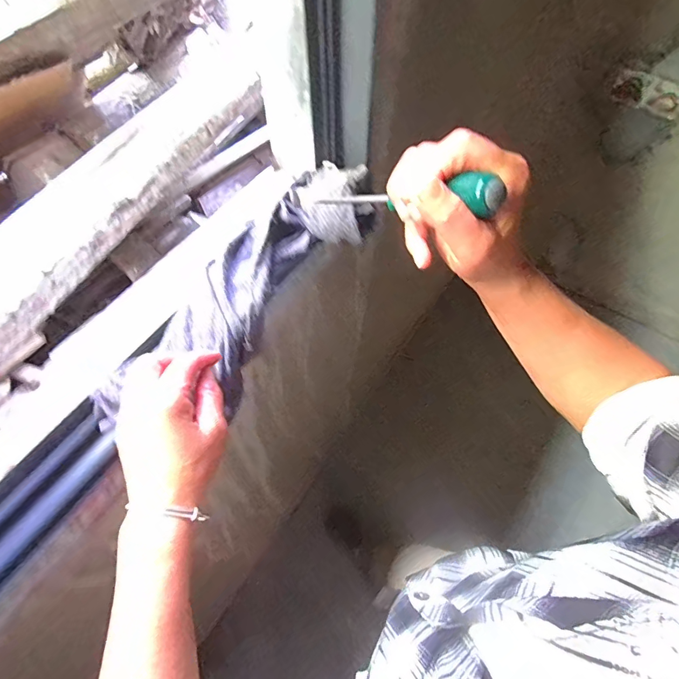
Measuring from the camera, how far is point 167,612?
0.260 meters

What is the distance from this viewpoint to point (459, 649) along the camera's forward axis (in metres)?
0.271

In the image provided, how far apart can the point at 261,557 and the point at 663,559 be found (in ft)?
3.712

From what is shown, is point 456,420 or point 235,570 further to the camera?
point 456,420

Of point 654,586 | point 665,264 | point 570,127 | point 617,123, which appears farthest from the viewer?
point 665,264

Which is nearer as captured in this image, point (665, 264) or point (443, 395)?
point (443, 395)

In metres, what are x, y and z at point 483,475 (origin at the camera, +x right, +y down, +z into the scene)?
(0.460, 0.436, 1.347)

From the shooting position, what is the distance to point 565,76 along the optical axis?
124.8 cm

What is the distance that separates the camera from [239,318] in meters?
0.439

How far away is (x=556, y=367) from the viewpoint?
13.85 inches

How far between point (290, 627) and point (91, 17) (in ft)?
4.298

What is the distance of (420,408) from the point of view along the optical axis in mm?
1368

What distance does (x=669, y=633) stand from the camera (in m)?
0.163

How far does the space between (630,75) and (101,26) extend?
129.2cm

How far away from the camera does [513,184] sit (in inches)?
10.55

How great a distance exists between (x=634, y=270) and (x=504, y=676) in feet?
5.992

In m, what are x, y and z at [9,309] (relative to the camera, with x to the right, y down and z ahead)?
(-0.325, -0.030, 0.415)

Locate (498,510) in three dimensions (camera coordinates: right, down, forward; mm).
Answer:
(498, 535, 1318)

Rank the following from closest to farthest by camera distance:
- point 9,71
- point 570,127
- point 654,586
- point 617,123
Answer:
point 654,586
point 9,71
point 617,123
point 570,127

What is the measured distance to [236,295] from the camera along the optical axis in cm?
45.2

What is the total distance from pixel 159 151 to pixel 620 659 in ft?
1.917

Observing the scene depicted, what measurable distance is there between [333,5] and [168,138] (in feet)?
0.793

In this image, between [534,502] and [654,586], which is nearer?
[654,586]
